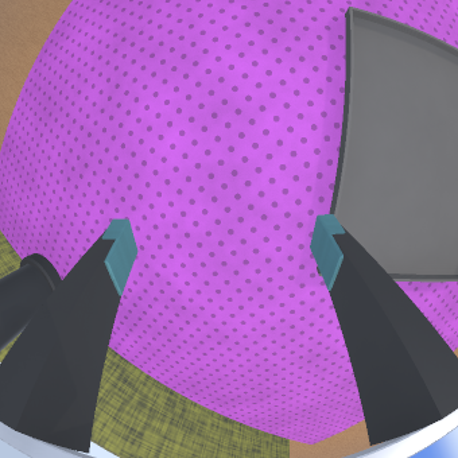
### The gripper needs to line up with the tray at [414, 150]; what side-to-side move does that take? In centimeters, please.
That's 17.7 cm right.

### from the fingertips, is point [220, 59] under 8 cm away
no

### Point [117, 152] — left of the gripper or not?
yes

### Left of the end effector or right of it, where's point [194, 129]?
Left, no doubt.

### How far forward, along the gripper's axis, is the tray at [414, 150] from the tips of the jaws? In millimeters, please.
Still 85 mm.

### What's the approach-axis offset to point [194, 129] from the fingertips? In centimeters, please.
Looks like 12.4 cm.

